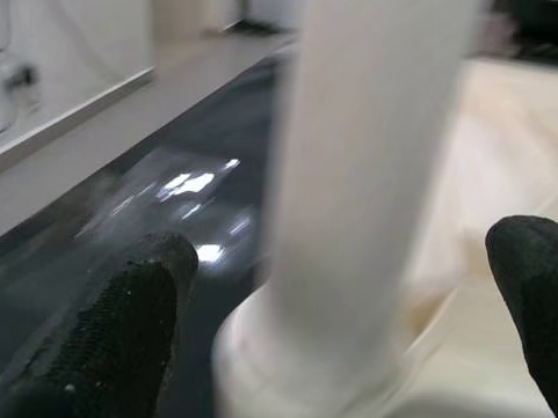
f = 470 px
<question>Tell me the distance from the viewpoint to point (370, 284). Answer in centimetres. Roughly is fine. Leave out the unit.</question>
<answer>13</answer>
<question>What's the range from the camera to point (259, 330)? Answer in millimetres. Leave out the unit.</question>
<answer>163</answer>
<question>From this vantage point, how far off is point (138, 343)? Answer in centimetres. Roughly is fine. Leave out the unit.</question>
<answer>7</answer>
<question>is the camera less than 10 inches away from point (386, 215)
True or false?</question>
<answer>True</answer>
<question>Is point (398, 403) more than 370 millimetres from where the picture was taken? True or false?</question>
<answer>False</answer>
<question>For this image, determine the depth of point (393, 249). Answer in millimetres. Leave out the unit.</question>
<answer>130</answer>
